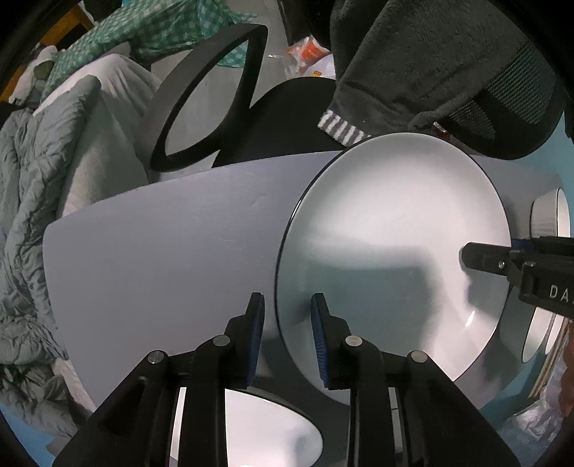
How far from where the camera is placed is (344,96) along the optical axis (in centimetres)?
32.7

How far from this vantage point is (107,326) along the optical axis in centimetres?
14.6

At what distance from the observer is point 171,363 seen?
0.068 m

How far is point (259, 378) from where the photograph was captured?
15.3 centimetres

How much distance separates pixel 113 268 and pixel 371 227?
20.2 centimetres

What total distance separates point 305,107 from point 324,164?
0.914 feet

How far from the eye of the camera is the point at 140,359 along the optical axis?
14.9 cm

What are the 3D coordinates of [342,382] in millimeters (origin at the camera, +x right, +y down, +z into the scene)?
(20, 50, 66)

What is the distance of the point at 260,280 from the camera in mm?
149

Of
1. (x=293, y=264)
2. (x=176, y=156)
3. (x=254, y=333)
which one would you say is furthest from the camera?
(x=176, y=156)

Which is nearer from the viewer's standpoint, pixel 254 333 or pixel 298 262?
pixel 254 333

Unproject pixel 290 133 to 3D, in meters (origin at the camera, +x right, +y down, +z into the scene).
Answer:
(0.007, -0.190, 0.350)

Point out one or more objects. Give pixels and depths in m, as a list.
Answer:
- grey table [161, 244]: 0.146 m
- black office chair [201, 97]: 0.779 m

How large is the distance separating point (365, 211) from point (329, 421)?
0.195 meters

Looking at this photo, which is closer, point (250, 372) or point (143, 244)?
point (250, 372)

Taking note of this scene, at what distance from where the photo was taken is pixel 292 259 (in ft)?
0.378

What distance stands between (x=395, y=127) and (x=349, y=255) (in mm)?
341

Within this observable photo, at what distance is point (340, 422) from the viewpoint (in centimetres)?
15.8
